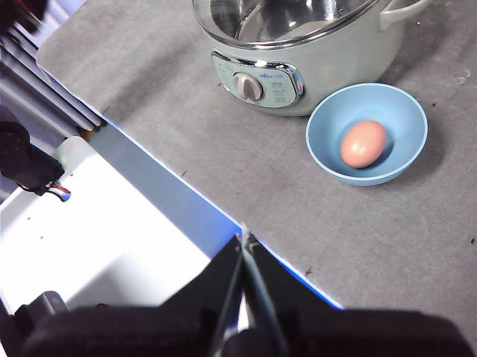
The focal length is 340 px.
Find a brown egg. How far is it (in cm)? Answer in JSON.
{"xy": [364, 143], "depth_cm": 36.4}
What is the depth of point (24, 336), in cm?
33.4
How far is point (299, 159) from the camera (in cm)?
42.4
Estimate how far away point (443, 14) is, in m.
0.453
